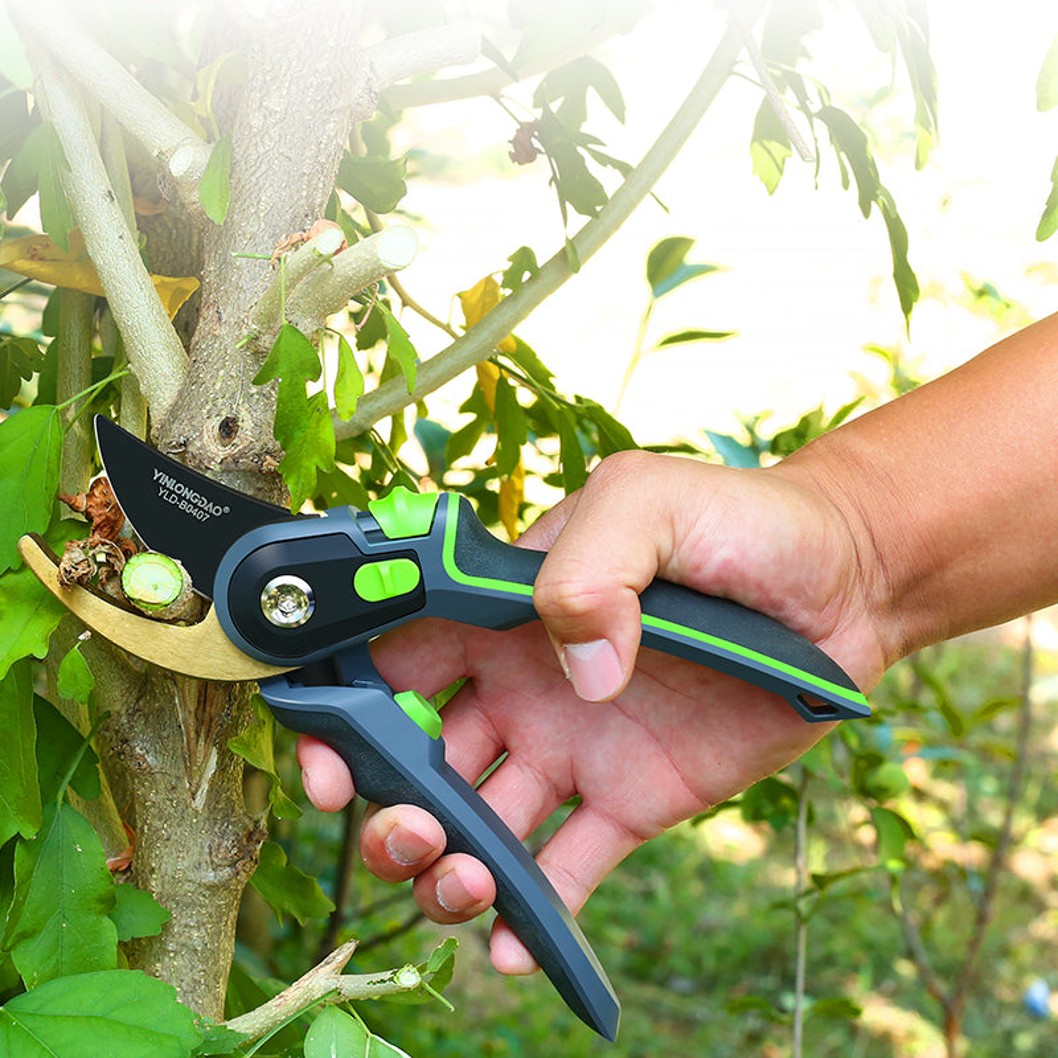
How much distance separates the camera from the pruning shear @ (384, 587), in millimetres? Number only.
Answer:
438
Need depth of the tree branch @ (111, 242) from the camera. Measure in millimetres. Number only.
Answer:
408
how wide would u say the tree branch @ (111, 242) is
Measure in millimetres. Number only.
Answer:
11
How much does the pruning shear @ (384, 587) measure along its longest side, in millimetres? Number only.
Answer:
226
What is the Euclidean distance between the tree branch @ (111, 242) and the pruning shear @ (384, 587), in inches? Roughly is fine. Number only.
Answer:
4
